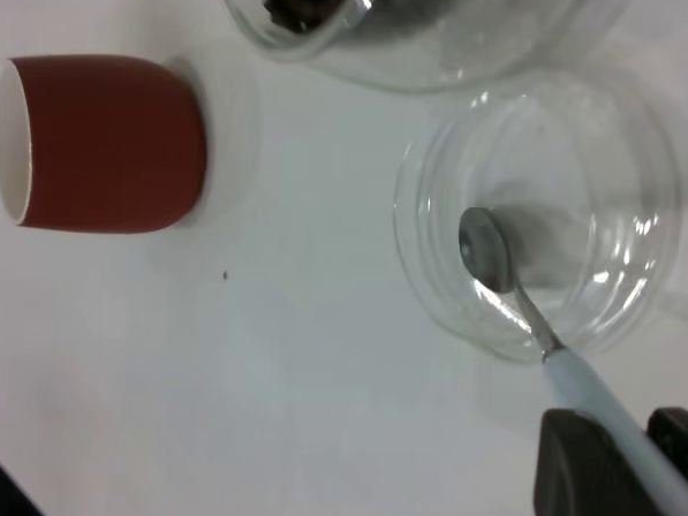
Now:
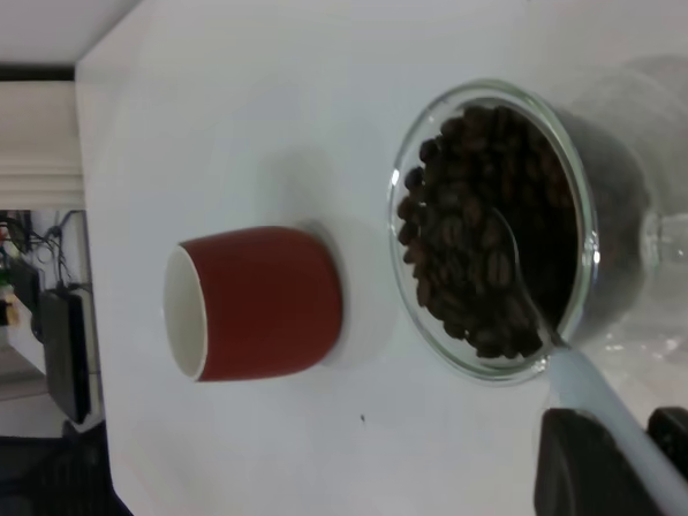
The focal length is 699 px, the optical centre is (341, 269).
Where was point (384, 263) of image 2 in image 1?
[248, 85]
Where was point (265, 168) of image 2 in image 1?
[128, 14]
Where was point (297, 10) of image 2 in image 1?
out of view
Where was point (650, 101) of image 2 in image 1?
out of view
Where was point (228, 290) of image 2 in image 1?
[62, 108]
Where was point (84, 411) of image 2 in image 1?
out of view
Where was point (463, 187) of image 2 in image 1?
out of view
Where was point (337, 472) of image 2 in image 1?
[200, 348]
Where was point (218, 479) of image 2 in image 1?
[83, 394]
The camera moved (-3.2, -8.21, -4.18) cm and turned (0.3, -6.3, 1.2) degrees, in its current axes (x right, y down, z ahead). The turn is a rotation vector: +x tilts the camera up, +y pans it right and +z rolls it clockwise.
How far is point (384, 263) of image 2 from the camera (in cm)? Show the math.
Match in image 1: (248, 85)
Lens distortion: small
Without the rotation = (248, 85) rotated by (-0.3, 6.3, -1.2) degrees = (322, 92)
Disparity in y = 92 - 263 = -171 px
Pixels from centre = 92 - 269 = -177 px
Depth = (focal length * move down - pixels from centre * move ahead) / disparity = (699 * (-8.21) - (-177) * (-4.18)) / (-171) = (-5738.79 - 739.86) / (-171) = -6478.65 / (-171) = 37.9 cm
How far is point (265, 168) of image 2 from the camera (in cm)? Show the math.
Match in image 1: (128, 14)
Lens distortion: small
Without the rotation = (128, 14) rotated by (-0.3, 6.3, -1.2) degrees = (205, 29)
Disparity in y = 29 - 168 = -139 px
Pixels from centre = 29 - 269 = -240 px
Depth = (focal length * move down - pixels from centre * move ahead) / disparity = (699 * (-8.21) - (-240) * (-4.18)) / (-139) = (-5738.79 - 1003.2) / (-139) = -6741.99 / (-139) = 48.5 cm
